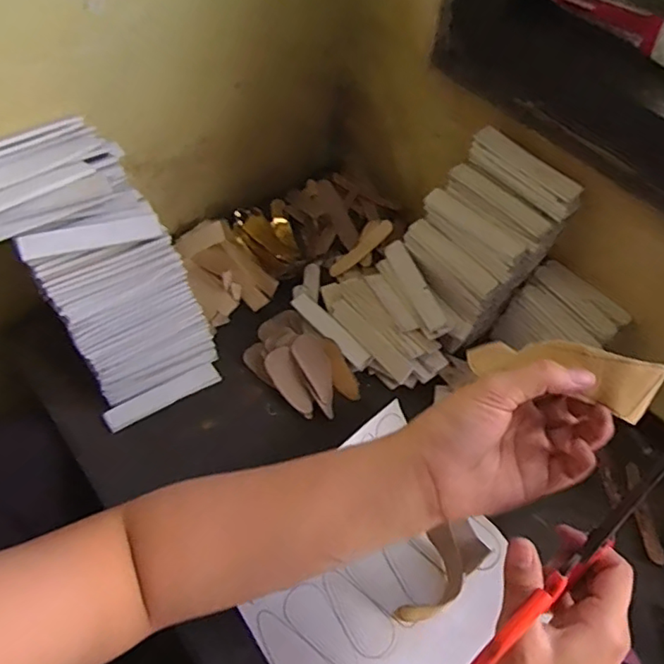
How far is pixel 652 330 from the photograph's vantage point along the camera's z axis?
0.495 m

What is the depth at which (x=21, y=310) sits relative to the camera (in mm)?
574

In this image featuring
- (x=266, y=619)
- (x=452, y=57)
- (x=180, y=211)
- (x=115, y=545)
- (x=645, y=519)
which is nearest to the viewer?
(x=115, y=545)

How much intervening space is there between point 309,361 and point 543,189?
0.862 feet

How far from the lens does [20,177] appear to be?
17.01 inches

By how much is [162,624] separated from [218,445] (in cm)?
17.3

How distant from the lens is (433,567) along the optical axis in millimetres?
452

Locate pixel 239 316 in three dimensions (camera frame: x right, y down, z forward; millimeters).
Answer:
(-97, -16, 572)

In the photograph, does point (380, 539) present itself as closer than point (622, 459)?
Yes

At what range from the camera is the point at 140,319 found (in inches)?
19.49

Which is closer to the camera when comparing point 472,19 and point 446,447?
point 446,447

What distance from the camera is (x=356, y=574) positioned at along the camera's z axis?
44.6 cm

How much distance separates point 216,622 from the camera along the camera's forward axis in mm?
408

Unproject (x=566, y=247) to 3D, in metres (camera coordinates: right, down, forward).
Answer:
(0.221, -0.080, 0.517)

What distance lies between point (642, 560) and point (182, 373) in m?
0.441

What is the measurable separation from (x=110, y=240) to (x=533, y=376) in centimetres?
35.5

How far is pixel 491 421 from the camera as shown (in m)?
0.295

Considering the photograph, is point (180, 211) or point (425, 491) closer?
point (425, 491)

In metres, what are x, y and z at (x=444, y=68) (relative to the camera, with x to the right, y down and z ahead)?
(0.111, -0.261, 0.541)

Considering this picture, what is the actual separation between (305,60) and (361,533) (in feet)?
1.647

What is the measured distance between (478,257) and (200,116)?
317 millimetres

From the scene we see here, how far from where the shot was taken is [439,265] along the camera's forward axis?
54.4 centimetres

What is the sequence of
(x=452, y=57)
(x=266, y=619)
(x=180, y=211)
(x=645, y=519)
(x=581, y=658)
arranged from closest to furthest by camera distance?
(x=581, y=658) < (x=266, y=619) < (x=645, y=519) < (x=452, y=57) < (x=180, y=211)
